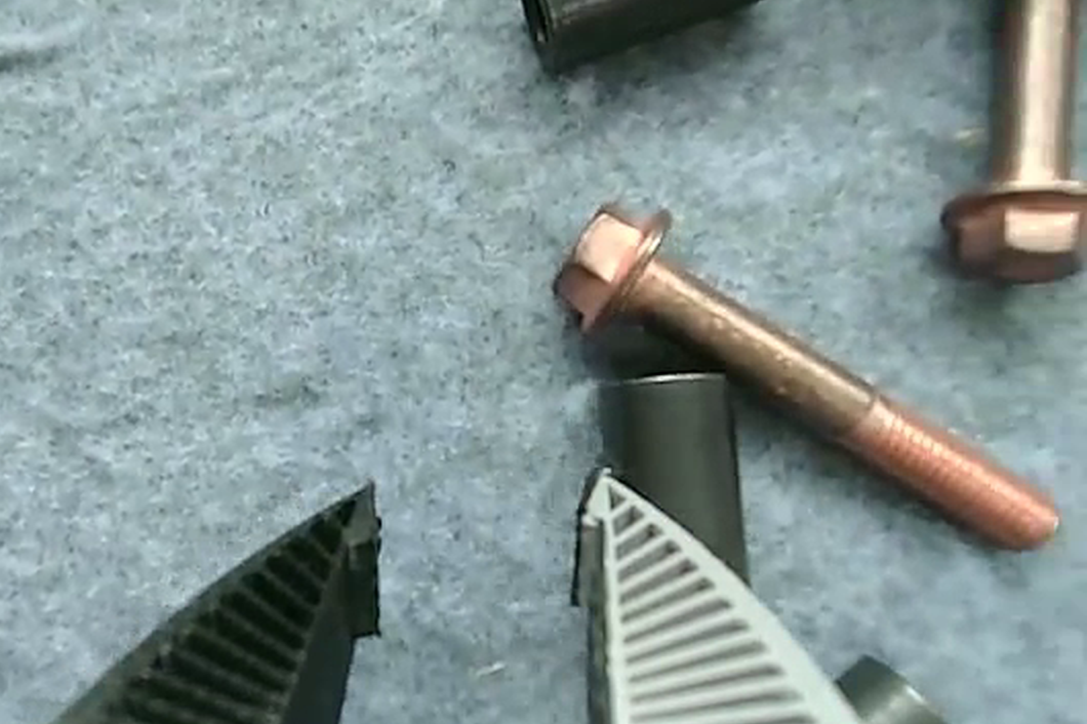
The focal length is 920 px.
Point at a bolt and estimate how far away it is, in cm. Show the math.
Pixel: (790, 386)
Edges: (576, 246), (1031, 484)
Span in pixels = sqrt((1031 - 576)^2 + (484 - 246)^2) = 513 px
Physical span ≈ 6.9 cm
Distance from the camera = focal length * physical span / span in pixels = 920 * 6.9 / 513 = 12.4 cm
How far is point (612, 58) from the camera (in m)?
0.14
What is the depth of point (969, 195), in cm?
12.7
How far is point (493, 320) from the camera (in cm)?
14.0
